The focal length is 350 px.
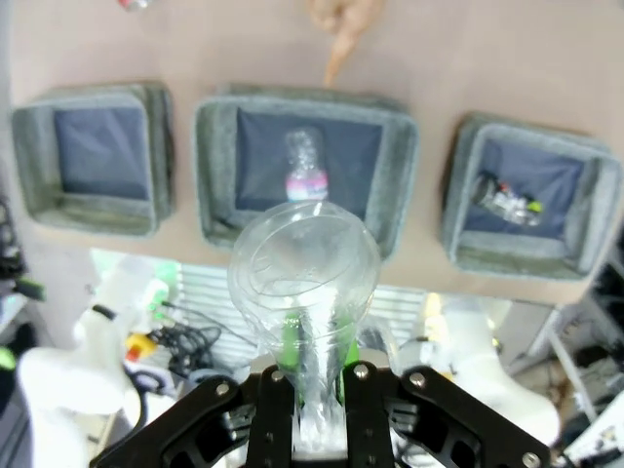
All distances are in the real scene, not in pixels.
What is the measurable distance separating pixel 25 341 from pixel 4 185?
1197 mm

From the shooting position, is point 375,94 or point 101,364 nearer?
point 375,94

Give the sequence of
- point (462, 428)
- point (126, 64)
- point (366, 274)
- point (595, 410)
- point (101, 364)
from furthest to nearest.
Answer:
point (595, 410) > point (101, 364) > point (126, 64) > point (366, 274) > point (462, 428)

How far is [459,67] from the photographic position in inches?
16.93

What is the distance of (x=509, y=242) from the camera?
547 mm

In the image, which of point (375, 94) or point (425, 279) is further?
point (425, 279)

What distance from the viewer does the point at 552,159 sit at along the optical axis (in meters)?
0.471

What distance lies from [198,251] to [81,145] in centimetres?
28.5

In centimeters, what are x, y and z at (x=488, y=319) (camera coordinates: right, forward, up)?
(44.2, 79.0, -19.0)

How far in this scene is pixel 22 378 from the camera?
1.545 feet

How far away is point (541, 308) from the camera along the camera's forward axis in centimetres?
173.7

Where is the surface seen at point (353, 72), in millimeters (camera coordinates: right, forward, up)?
(60, 448, 231)

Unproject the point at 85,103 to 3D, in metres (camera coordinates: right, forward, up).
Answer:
(-0.366, 0.472, 0.226)

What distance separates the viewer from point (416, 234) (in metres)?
0.566

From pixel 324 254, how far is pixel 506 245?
545mm

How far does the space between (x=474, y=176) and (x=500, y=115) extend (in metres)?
0.104

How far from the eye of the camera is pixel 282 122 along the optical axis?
485 millimetres

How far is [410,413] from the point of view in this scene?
0.097 meters

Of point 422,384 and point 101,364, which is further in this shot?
point 101,364

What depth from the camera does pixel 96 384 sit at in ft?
1.667

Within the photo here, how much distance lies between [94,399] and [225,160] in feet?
1.547

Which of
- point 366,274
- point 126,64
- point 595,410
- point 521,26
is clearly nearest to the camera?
point 366,274

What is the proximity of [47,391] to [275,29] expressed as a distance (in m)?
0.705
